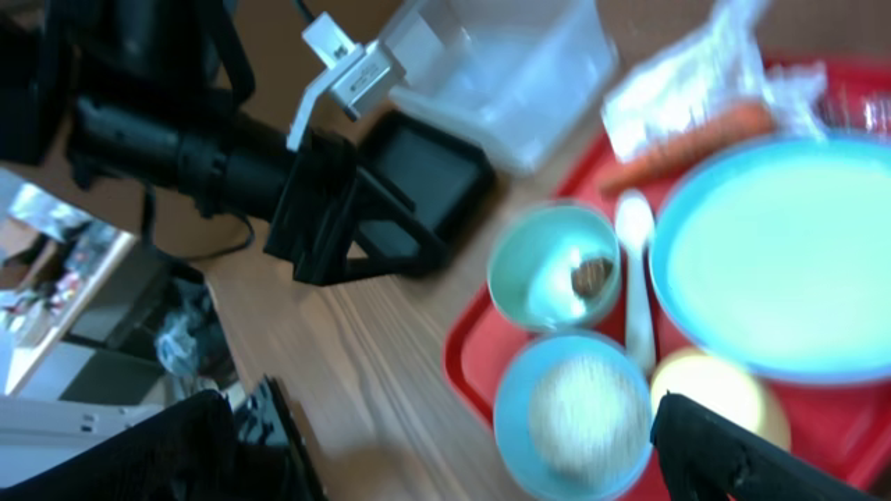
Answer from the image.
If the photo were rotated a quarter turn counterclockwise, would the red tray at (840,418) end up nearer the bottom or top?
top
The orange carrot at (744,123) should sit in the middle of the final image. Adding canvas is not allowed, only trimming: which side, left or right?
left
